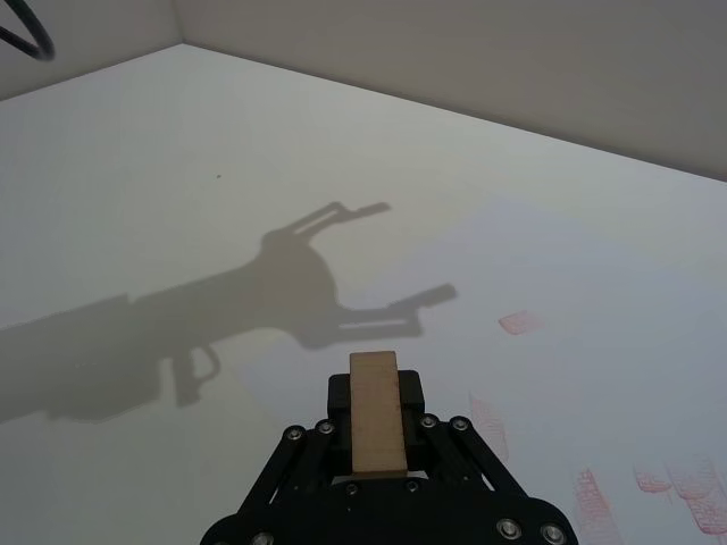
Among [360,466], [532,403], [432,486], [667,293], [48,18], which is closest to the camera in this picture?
[432,486]

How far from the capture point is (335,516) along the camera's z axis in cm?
10.1

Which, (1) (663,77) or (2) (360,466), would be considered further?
(1) (663,77)

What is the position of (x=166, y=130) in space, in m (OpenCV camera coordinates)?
(-0.182, -0.133, 0.415)

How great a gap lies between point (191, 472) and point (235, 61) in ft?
1.644

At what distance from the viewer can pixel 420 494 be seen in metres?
0.106

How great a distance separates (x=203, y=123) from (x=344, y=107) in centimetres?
13.4

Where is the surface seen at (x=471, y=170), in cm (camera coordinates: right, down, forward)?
(8.1, -7.5, 32.8)

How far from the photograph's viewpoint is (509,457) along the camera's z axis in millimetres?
174

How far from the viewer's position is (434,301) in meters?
0.237

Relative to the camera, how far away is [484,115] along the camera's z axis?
38.9 cm

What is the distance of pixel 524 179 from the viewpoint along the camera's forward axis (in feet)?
1.032

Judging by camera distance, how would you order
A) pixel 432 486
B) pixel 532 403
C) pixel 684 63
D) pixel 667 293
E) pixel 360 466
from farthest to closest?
pixel 684 63 → pixel 667 293 → pixel 532 403 → pixel 360 466 → pixel 432 486

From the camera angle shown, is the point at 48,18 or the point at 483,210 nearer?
the point at 483,210

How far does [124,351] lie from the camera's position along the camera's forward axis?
0.224 m

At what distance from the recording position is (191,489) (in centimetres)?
17.2

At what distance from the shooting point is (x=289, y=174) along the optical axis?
34.1 centimetres

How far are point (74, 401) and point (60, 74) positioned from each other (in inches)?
19.50

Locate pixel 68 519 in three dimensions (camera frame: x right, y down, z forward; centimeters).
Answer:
(-11.0, 9.3, 16.7)

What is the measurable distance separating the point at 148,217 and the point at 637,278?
0.310 meters

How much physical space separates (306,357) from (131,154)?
279 millimetres

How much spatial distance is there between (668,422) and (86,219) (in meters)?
0.359

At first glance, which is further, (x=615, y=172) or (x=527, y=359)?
(x=615, y=172)
